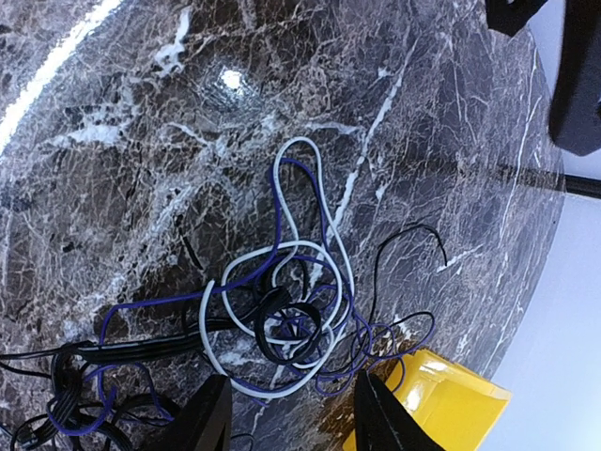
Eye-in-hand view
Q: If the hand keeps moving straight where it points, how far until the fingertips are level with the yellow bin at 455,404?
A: 0.120 meters.
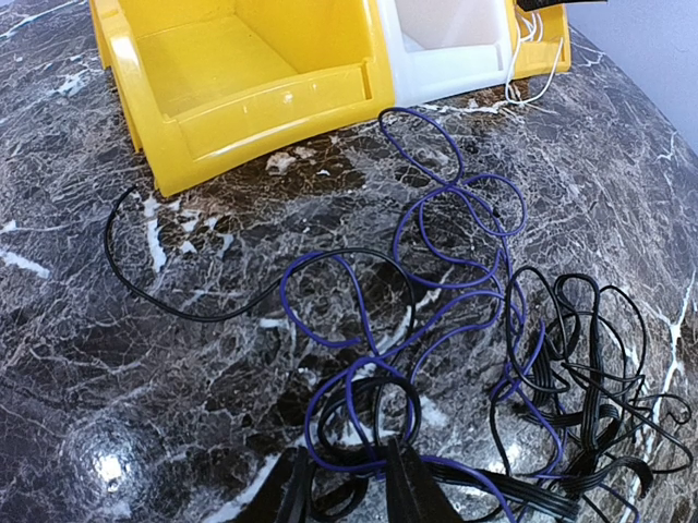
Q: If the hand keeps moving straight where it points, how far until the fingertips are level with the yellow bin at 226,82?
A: 0.162 meters.
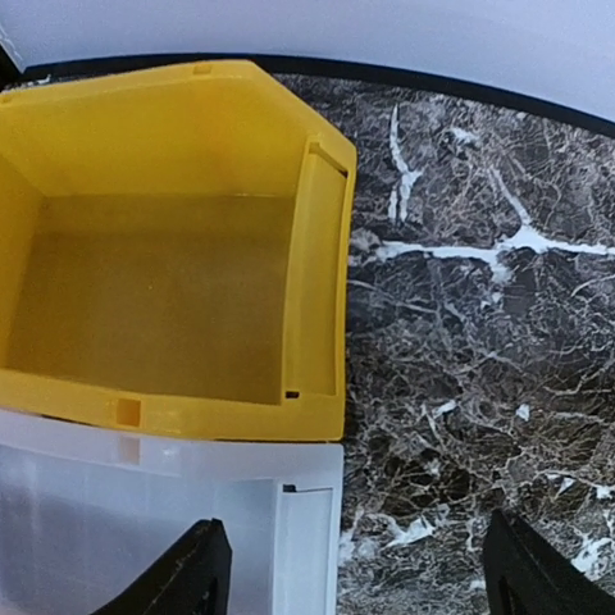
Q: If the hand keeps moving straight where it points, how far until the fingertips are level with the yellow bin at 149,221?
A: 0.135 meters.
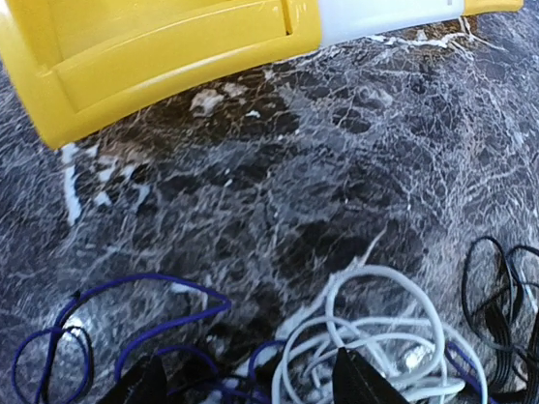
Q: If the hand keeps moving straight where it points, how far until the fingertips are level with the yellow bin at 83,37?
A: 0.111 meters.
